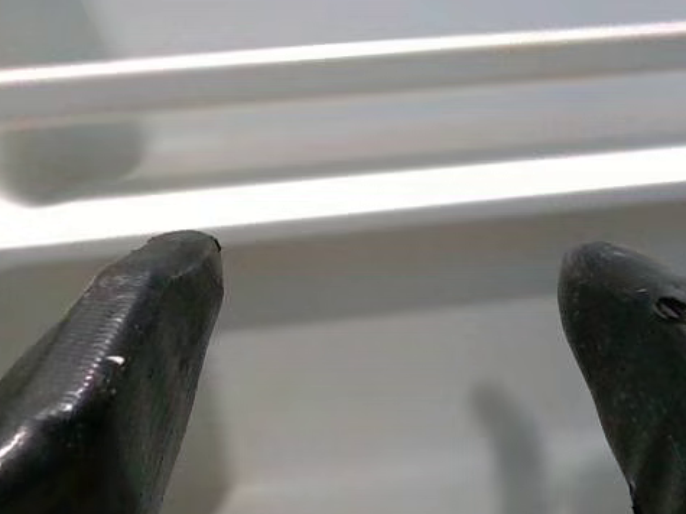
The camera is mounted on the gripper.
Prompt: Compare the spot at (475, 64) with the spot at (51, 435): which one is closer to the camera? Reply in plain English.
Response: It looks like the spot at (51, 435) is nearer.

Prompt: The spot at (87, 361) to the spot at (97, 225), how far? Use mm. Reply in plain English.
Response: Roughly 108 mm.

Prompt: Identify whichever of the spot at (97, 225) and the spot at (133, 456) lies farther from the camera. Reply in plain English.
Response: The spot at (97, 225) is the farther one.

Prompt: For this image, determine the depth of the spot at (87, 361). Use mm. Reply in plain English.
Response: It's about 62 mm away.

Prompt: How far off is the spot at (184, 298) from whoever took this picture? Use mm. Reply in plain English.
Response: It's about 80 mm away.

